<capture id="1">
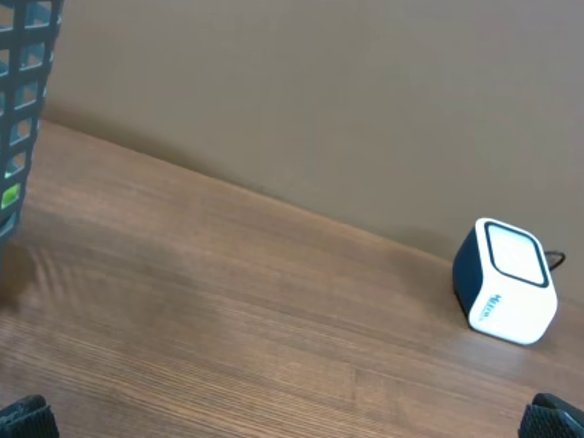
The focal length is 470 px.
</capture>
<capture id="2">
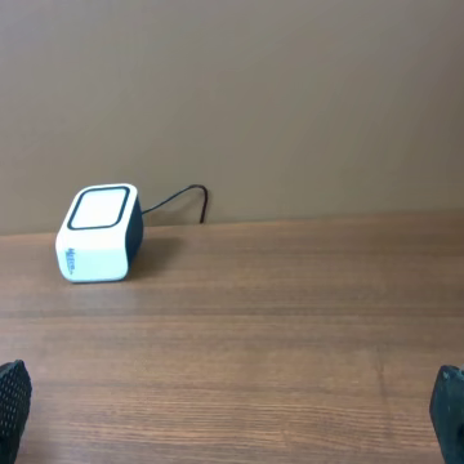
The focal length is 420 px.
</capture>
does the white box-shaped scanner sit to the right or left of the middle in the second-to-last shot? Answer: right
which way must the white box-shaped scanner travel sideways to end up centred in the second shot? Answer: right
